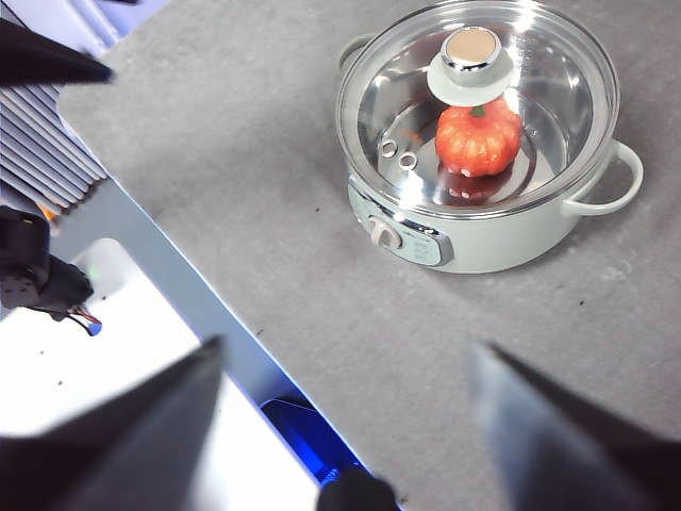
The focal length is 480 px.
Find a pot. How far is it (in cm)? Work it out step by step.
Pixel: (483, 229)
Edge pixels: (347, 171), (619, 94)
Size in the image = sqrt((619 - 347)^2 + (171 - 94)^2) = 283 px
Real size ≈ 23.4 cm
Distance = focal length * real size / size in the image = 480 * 23.4 / 283 = 39.7 cm
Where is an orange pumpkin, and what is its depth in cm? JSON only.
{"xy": [477, 136], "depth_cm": 44.8}
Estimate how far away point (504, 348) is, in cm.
46.4
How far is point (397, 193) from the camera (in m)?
0.41
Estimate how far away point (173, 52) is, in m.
0.74
